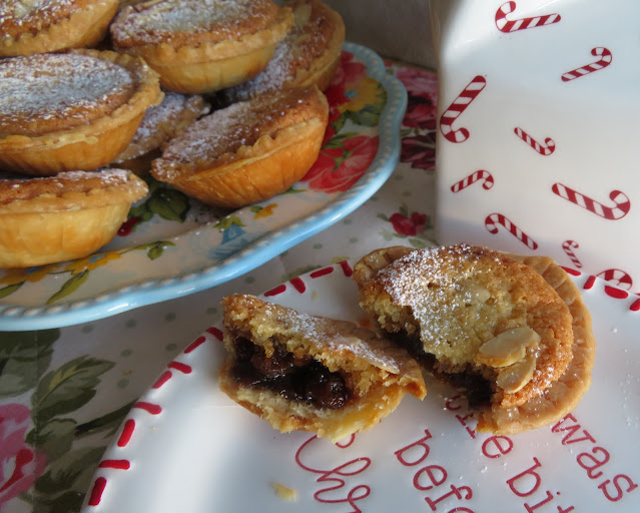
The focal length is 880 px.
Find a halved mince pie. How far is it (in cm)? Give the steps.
Position in the image: (486, 327)
Edges: (362, 259), (588, 385)
Span in the image = √((588 - 362)² + (385 - 259)²) = 259 px
True span ≈ 7.0 cm
Depth = focal length · true span / span in the image = 880 · 7.0 / 259 = 23.8 cm
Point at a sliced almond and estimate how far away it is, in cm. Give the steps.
Position in the image: (508, 347)
Edges: (476, 361), (537, 334)
Span in the image = √((537 - 476)² + (361 - 334)²) = 67 px
True span ≈ 1.7 cm
Depth = focal length · true span / span in the image = 880 · 1.7 / 67 = 22.3 cm
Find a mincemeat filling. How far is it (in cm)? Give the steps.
Position in the image: (288, 376)
Edges: (235, 357), (349, 397)
Span in the image = √((349 - 235)² + (397 - 357)²) = 121 px
True span ≈ 3.2 cm
Depth = focal length · true span / span in the image = 880 · 3.2 / 121 = 23.3 cm
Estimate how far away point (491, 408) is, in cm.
22.6
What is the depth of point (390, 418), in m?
0.234
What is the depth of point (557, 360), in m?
0.225
